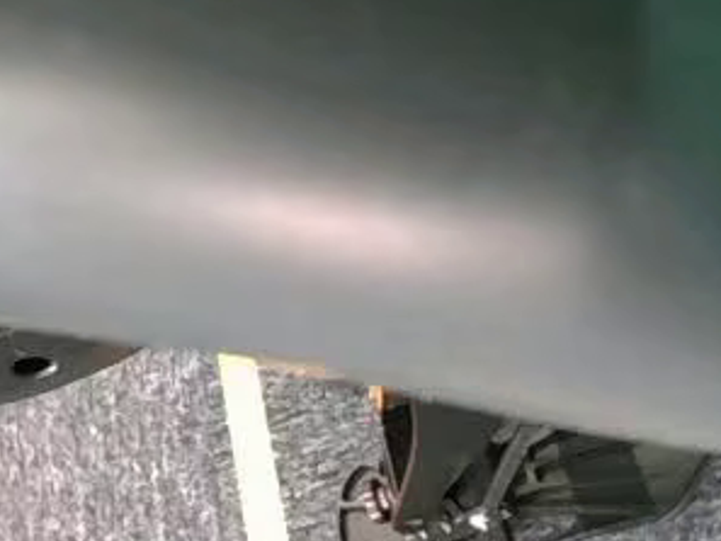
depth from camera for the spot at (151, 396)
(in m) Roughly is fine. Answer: 0.96 m, roughly.
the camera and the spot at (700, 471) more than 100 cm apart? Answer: No.
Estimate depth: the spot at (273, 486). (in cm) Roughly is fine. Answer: About 86 cm from the camera.
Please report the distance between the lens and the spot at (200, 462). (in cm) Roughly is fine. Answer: Looks like 91 cm.
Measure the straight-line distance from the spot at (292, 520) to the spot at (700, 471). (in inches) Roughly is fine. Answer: My estimate is 12 in.
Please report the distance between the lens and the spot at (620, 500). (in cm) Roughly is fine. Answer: Close to 72 cm.
